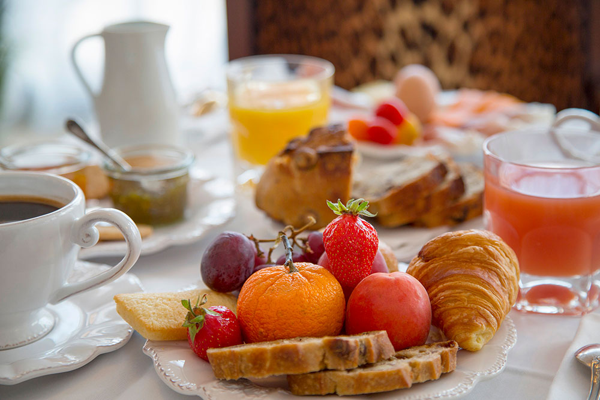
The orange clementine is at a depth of 0.480 metres.
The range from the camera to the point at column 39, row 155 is 0.690 metres.
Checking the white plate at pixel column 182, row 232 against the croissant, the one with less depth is the croissant.
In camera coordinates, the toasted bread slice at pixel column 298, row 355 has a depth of 0.457 metres.
